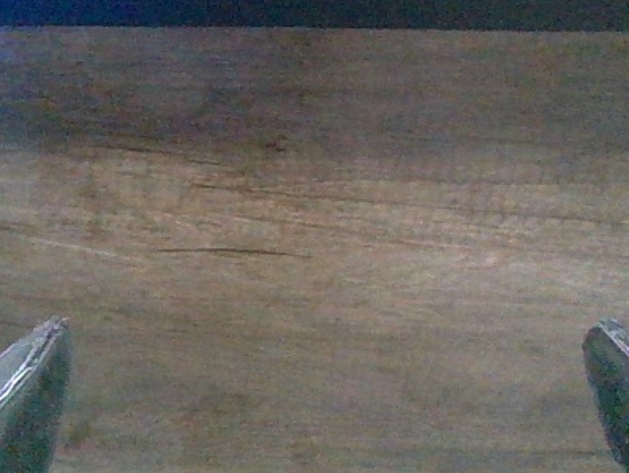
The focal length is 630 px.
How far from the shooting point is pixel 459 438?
1.233ft

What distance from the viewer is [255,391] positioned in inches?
14.13

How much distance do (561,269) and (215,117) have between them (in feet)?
0.586

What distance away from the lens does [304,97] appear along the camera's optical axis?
266 mm

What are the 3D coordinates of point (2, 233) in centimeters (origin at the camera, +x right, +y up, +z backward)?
(-15.6, 0.1, -30.4)

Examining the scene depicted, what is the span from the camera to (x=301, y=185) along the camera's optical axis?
288 mm

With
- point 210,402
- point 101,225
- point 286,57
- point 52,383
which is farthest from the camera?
point 210,402

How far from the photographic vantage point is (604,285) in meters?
0.314

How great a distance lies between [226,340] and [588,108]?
0.207 meters

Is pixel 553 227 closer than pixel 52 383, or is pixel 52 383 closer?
pixel 52 383

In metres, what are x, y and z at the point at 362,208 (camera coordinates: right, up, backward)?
(0.022, 0.013, -0.293)

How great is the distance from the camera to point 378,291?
318mm

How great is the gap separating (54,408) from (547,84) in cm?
23.3

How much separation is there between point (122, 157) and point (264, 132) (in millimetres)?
67

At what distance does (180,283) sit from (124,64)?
11.5 centimetres

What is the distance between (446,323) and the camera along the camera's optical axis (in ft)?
1.078

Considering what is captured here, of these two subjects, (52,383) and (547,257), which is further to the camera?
(547,257)

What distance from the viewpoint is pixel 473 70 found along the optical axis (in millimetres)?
259

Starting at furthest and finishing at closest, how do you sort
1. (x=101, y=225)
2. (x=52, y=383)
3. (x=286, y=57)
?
(x=101, y=225), (x=286, y=57), (x=52, y=383)

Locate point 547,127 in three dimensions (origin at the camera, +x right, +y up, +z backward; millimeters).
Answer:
(99, 47, -271)

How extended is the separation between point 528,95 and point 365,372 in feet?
0.553

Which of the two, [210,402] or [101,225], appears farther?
[210,402]

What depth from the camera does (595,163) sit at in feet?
0.919
